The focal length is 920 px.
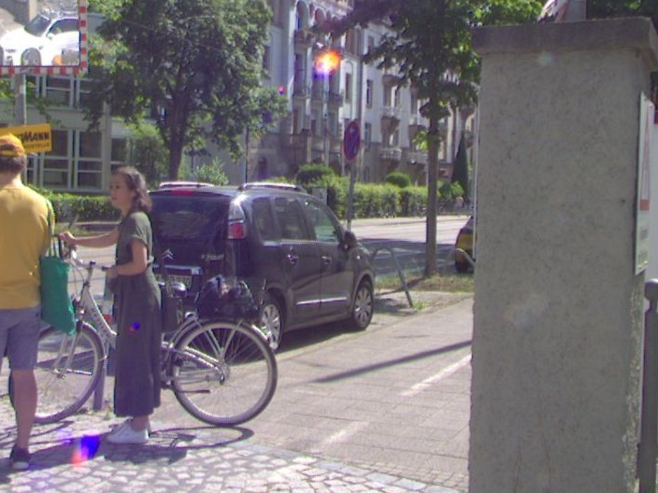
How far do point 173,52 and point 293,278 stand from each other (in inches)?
1205

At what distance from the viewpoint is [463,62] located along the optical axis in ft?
55.8

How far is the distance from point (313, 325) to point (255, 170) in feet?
162

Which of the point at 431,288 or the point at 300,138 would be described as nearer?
the point at 431,288

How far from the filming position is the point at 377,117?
79.6 metres

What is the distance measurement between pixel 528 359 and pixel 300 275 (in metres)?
2.32

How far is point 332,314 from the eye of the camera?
1045 centimetres

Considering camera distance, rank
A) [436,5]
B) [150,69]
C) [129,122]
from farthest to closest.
[129,122]
[150,69]
[436,5]

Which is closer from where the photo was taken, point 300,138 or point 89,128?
point 89,128

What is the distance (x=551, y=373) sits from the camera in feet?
27.6

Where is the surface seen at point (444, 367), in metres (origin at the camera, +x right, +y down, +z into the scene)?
(1.01, 1.05, 8.62)

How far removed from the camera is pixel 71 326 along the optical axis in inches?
191

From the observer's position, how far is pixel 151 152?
46.1 m

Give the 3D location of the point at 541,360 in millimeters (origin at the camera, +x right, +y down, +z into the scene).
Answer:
(1981, 1033, 9194)

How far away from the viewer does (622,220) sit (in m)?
2.76

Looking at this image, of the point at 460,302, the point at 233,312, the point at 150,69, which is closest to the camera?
the point at 233,312

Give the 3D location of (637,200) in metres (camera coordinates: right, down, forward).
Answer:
(0.87, -0.13, 2.76)

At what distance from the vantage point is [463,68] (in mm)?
17144

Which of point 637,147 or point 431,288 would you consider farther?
point 431,288

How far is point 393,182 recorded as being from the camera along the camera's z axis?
2833 inches

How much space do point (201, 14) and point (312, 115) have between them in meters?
28.4

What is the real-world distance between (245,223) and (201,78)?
31096mm

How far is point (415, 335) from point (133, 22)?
31.9 meters
